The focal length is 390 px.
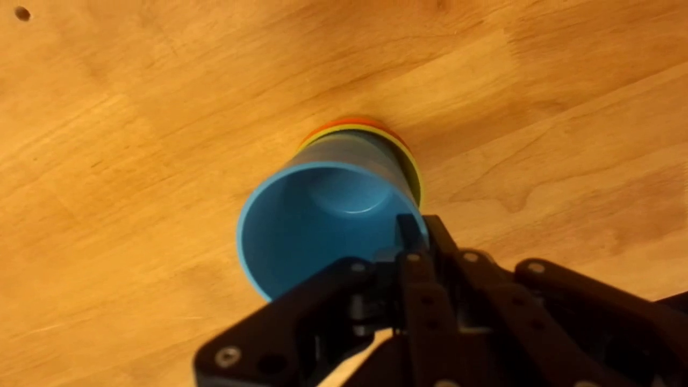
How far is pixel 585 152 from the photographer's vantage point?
1.024 feet

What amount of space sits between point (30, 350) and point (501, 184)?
1.627 feet

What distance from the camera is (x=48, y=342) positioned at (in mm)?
406

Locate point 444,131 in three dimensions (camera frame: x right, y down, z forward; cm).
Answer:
(7.6, -5.0, 30.5)

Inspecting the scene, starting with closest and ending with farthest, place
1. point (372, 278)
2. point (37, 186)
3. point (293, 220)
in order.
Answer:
1. point (372, 278)
2. point (293, 220)
3. point (37, 186)

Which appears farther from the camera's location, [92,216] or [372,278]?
[92,216]

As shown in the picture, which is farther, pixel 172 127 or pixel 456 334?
pixel 172 127

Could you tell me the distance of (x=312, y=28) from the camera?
0.896 ft

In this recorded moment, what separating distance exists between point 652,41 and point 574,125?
7.2 centimetres

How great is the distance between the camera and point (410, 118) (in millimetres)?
301

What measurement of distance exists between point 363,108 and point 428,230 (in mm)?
165

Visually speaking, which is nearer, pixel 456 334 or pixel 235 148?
pixel 456 334

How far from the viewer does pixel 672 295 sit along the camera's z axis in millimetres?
375

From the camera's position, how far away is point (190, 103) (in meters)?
0.30

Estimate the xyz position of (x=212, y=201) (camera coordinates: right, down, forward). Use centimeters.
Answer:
(-11.3, 0.5, 33.3)

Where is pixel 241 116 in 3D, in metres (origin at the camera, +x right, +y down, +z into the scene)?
(-0.080, -0.061, 0.301)

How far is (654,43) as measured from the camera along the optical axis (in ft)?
0.91

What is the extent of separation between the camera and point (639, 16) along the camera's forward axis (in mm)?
269

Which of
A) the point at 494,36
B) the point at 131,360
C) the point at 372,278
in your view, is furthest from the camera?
the point at 131,360

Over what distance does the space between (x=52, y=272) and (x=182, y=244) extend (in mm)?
131

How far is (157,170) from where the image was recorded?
321 mm

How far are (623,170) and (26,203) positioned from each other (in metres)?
0.49

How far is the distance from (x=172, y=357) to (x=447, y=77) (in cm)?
38.5
